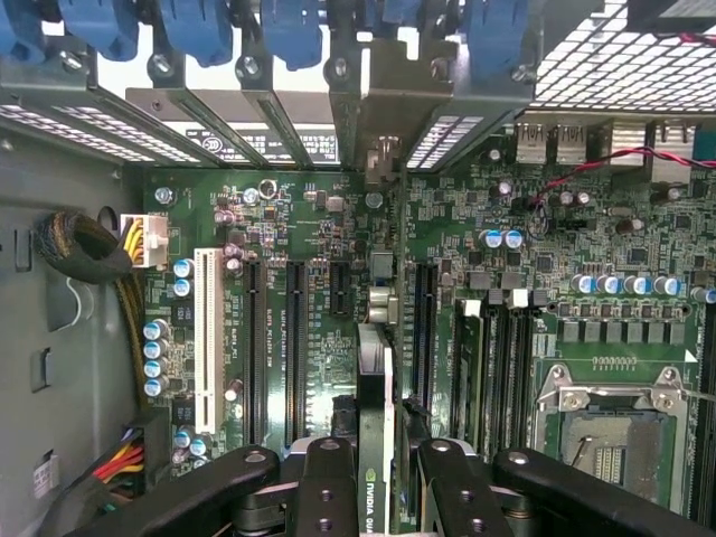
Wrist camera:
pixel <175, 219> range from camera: 0.21 m.
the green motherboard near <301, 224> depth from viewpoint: 0.21 m.
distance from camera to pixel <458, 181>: 0.21 m.
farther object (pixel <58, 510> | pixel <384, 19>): Pixel <58, 510>.
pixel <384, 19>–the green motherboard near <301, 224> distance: 0.13 m.
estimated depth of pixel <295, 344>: 0.21 m.
